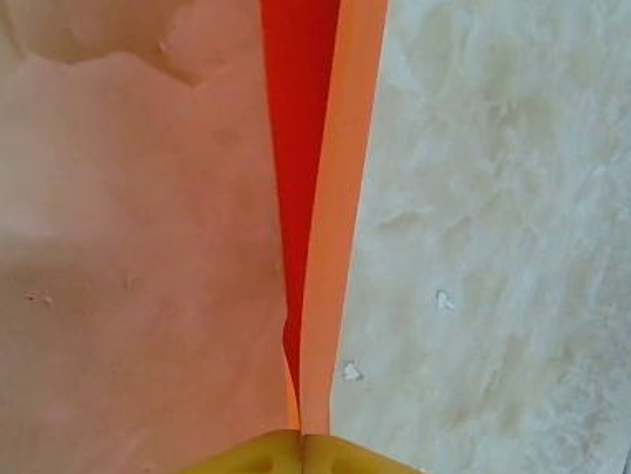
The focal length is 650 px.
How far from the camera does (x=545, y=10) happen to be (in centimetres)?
24.0

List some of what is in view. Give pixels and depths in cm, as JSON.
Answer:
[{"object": "table", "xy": [25, 241], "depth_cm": 10.7}]

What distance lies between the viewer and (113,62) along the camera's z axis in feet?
0.37

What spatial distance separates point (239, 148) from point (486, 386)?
0.621 ft

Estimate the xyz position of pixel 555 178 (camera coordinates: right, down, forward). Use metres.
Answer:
(0.105, -0.026, 0.288)

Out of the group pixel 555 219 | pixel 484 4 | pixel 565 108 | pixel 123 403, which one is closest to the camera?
pixel 123 403

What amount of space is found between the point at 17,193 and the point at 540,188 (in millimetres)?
226

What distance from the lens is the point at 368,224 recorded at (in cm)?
18.4

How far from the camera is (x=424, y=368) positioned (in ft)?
0.77

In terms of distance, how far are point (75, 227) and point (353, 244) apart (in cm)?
8.4

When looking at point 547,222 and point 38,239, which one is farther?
point 547,222

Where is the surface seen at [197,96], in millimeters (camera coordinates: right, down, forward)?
(-23, -28, 128)

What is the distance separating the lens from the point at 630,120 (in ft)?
1.16

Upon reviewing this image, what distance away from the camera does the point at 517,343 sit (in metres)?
0.30

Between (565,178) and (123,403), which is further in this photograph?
(565,178)

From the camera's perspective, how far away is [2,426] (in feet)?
0.37

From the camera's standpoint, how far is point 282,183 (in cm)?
14.9

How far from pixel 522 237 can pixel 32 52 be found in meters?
0.22
